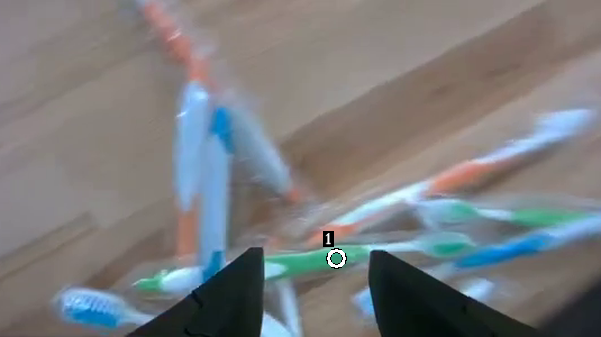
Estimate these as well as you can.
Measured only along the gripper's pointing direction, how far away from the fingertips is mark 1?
Still 8.1 centimetres.

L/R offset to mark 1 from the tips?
Should be 1.9 centimetres to the right.

